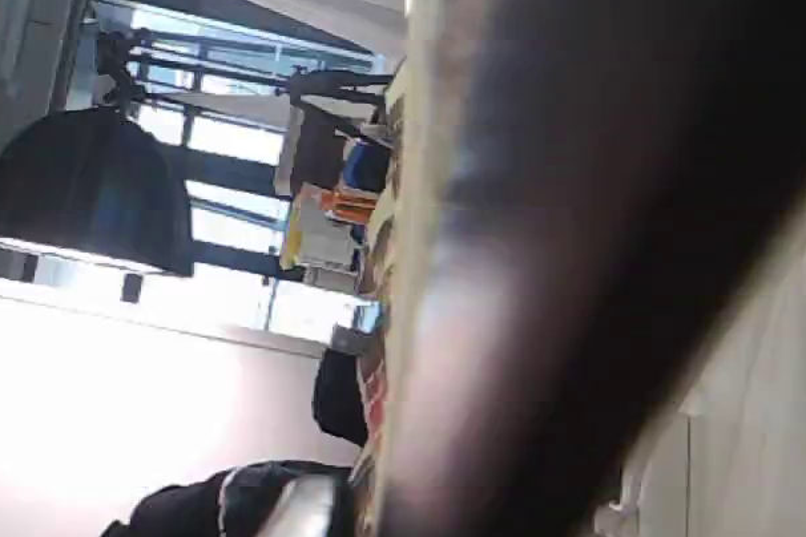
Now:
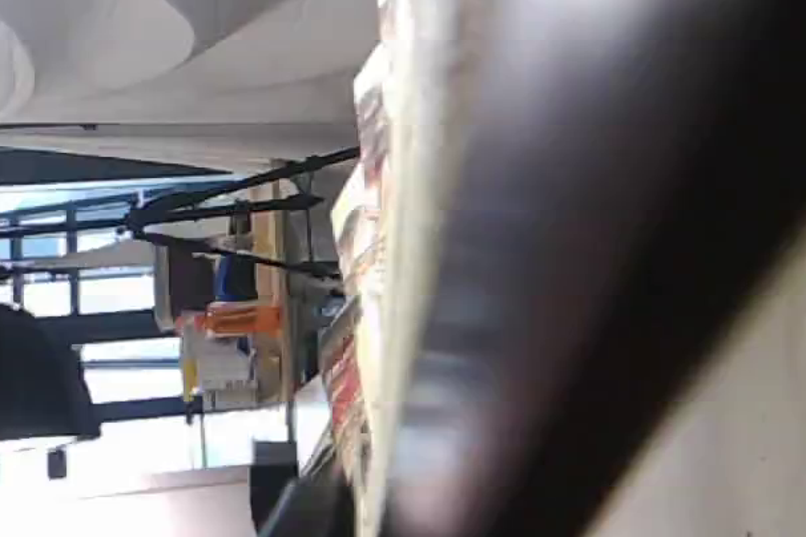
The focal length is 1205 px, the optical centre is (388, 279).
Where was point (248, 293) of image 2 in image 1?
[373, 184]
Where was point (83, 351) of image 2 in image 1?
[191, 187]
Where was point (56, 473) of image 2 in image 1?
[129, 297]
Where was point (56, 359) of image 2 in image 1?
[170, 190]
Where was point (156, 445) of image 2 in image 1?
[230, 297]
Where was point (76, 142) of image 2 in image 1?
out of view
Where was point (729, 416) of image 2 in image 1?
out of view
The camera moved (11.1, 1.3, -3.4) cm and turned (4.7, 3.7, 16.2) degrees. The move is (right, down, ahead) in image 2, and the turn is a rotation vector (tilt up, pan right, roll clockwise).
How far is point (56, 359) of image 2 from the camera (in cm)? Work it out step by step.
Same point in image 1: (170, 190)
Lens distortion: small
Without the rotation = (170, 190) rotated by (-4.7, -3.7, -16.2) degrees = (87, 363)
Disparity in x = 87 - 56 = 31 px
Pixels from centre = 87 - 388 = -301 px
Depth = (focal length * move right - pixels from centre * move ahead) / disparity = (1205 * 11.1 - (-301) * (-3.4)) / 31 = (13375.5 - 1023.4) / 31 = 12352.1 / 31 = 398.5 cm
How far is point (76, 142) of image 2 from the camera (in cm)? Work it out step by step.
Same point in image 1: out of view, so can't triangulate
Depth by eye: about 306.5 cm
